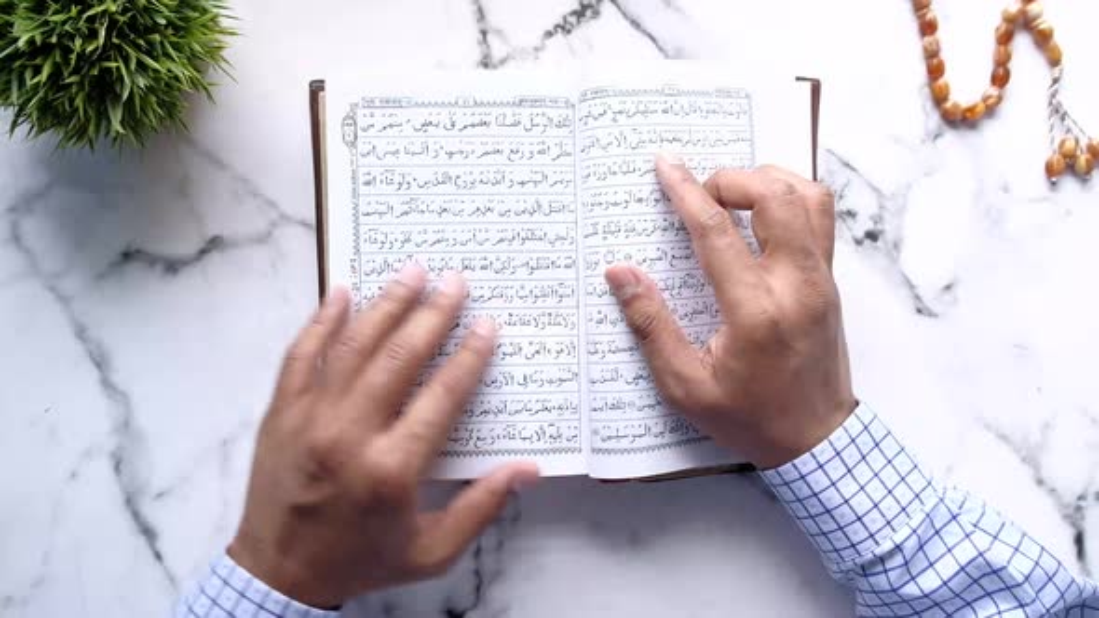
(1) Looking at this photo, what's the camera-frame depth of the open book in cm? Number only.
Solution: 76.0
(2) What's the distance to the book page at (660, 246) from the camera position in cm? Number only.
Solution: 75.0
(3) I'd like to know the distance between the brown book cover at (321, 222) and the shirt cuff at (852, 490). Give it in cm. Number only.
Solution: 32.5
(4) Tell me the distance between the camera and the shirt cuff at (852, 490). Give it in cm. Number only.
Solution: 73.6
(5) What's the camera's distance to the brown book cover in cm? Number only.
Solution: 75.5
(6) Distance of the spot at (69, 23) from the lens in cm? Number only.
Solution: 68.0
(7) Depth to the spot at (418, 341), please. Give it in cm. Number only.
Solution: 72.0
